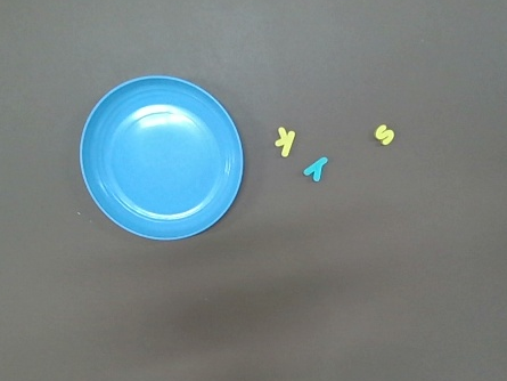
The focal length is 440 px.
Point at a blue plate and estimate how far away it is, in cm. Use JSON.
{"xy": [160, 142], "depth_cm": 55.3}
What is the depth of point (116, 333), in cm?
62.5
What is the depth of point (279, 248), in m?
0.607
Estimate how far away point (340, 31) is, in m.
0.537
